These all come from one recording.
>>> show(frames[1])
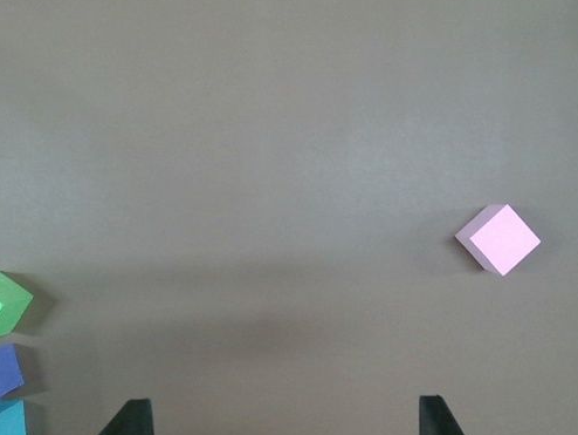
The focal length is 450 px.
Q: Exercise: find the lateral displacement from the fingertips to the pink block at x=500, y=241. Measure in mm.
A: right: 224
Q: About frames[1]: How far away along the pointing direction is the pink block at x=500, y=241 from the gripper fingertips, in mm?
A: 357
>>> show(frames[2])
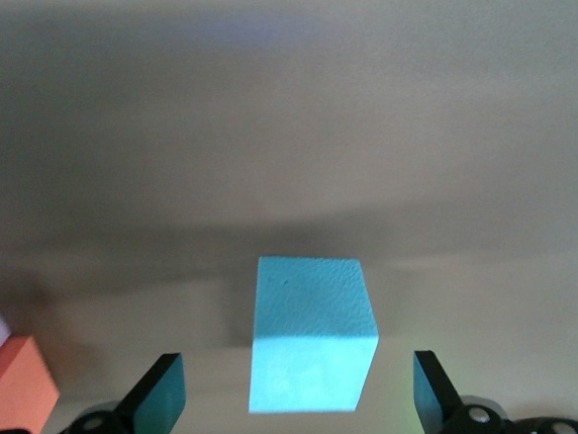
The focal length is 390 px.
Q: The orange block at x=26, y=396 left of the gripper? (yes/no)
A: yes
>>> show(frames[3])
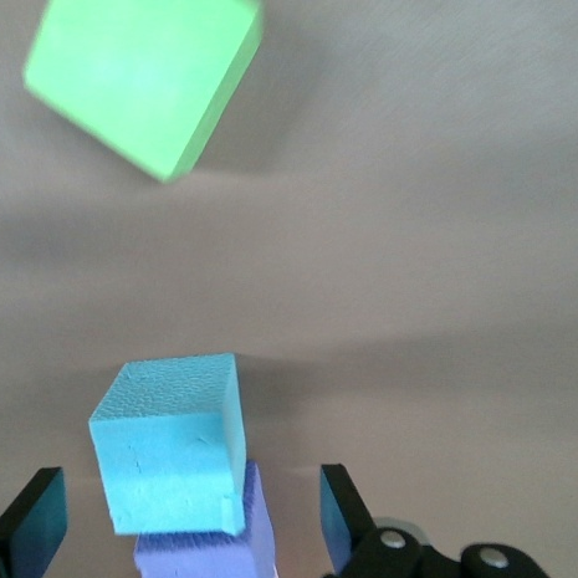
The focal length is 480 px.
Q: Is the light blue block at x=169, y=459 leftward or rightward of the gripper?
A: left
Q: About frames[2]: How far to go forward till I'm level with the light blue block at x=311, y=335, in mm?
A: 13
